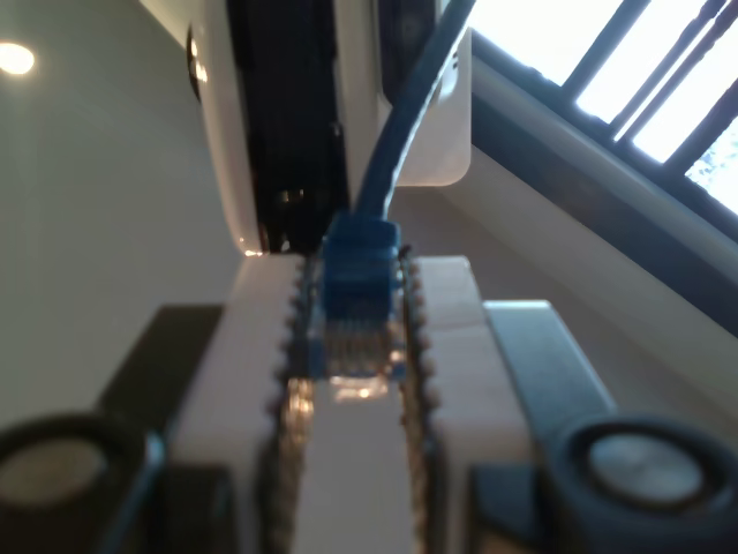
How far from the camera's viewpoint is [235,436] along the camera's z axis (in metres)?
0.076

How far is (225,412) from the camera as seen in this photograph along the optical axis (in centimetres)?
8.0
